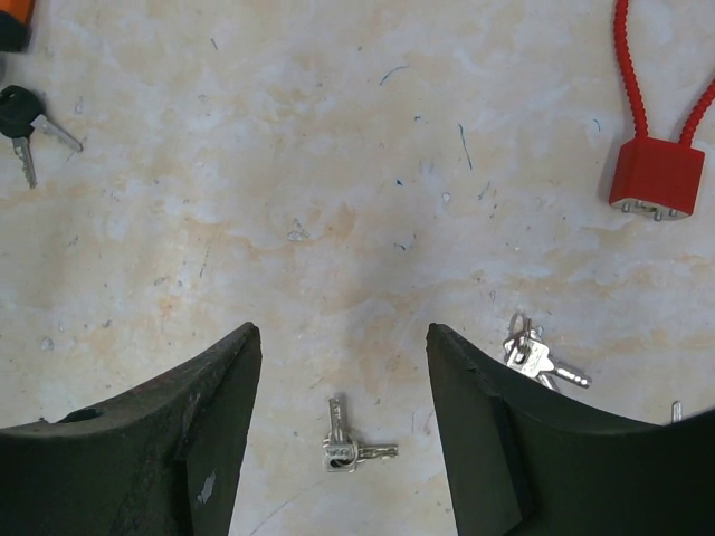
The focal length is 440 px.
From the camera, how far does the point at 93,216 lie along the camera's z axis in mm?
260

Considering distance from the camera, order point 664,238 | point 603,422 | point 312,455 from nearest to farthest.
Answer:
point 603,422 < point 664,238 < point 312,455

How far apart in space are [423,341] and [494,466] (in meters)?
0.153

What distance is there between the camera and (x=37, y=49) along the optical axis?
262mm

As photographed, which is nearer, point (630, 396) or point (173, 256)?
point (630, 396)

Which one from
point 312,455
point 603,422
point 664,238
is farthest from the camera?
point 312,455

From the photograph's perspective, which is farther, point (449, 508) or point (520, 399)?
point (449, 508)

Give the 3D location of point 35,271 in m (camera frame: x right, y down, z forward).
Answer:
(-0.198, 0.000, 0.266)

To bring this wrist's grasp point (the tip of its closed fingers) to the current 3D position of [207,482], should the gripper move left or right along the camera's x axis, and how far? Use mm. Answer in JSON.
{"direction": "left", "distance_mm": 28}

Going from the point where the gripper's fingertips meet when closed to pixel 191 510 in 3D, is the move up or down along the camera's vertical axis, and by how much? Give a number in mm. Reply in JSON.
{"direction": "down", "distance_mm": 25}

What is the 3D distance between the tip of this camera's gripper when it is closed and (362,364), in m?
0.096

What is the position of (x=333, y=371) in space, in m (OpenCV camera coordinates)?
(-0.013, 0.055, 0.242)

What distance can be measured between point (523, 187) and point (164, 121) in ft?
0.670

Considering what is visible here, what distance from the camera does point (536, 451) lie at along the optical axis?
64 millimetres

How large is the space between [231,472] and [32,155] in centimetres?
25.7

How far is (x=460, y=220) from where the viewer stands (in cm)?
23.1

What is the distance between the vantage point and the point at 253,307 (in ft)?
0.812

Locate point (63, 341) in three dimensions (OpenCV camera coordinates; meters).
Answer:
(-0.180, 0.042, 0.265)

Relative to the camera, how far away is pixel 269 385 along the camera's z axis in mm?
247

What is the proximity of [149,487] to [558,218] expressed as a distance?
0.710ft

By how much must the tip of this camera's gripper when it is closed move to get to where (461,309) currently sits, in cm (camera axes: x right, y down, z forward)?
(5.9, 0.0, 8.3)

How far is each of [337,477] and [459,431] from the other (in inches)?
6.31

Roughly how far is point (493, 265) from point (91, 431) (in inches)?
7.92

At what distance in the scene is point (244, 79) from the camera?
0.245 m

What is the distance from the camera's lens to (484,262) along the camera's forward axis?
0.229 m

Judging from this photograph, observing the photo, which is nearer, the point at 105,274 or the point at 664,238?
the point at 664,238

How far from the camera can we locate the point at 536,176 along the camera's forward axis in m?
0.225
